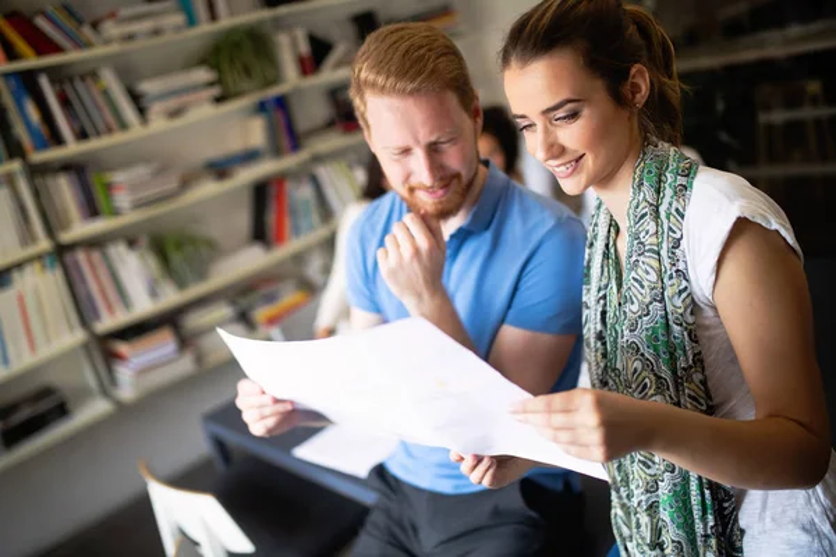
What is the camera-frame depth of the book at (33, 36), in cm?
236.5
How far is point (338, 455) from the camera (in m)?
1.58
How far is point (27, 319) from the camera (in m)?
2.37
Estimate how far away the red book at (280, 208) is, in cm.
310.4
